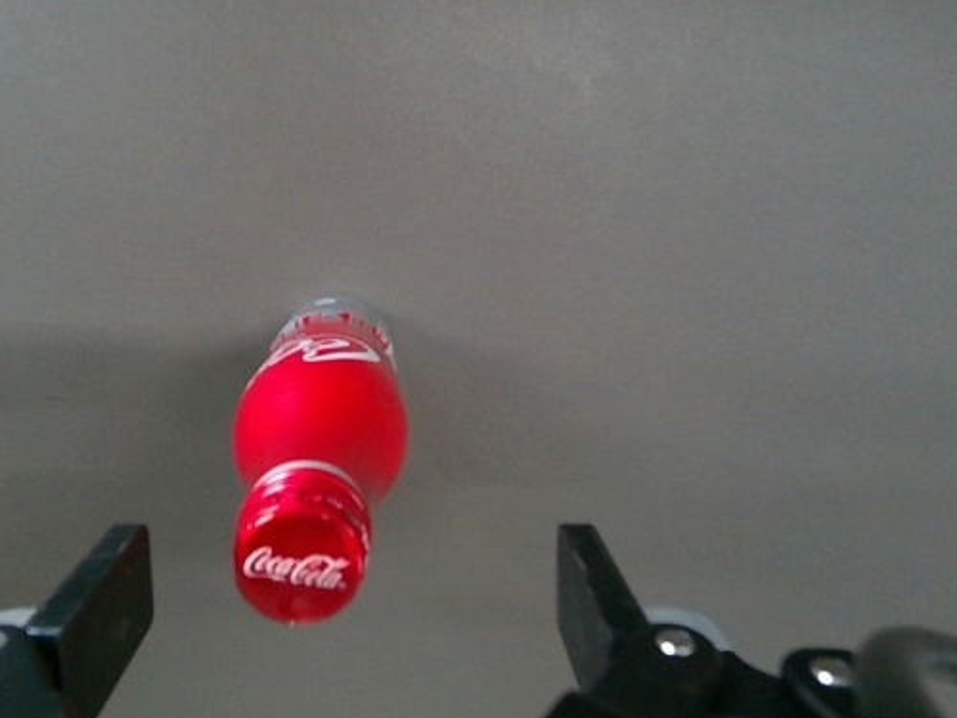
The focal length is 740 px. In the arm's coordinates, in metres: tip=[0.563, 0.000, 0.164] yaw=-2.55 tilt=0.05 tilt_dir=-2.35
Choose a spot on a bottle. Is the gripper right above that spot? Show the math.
Bottle: pixel (320, 426)
Spot straight below the gripper: (345, 541)
Gap right in the image ~ -0.006 m
Gap up in the image ~ 0.018 m
Image right, in the arm's axes = (cos(yaw), sin(yaw)) = (cos(-2.55), sin(-2.55)) = (-0.830, -0.558)
Image up, in the arm's axes = (-sin(yaw), cos(yaw)) = (0.558, -0.830)
Move = gap right * image right + gap up * image up = -0.006 * (-0.830, -0.558) + 0.018 * (0.558, -0.830) = (0.015, -0.012) m
Goal = tip + move = (0.563, 0.000) + (0.015, -0.012) = (0.578, -0.012) m
Distance to move = sqrt(0.015**2 + (-0.012)**2) = 0.019 m
Lined up (within 0.02 m)? 0.019 < 0.02, so yes
